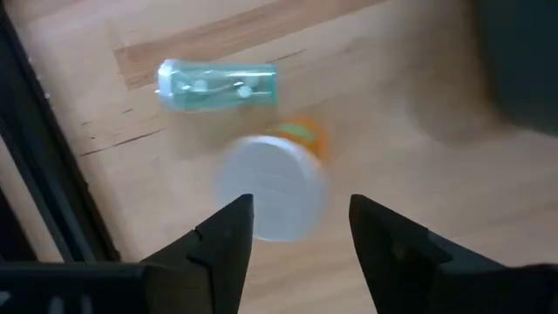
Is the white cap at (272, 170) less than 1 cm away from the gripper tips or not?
no
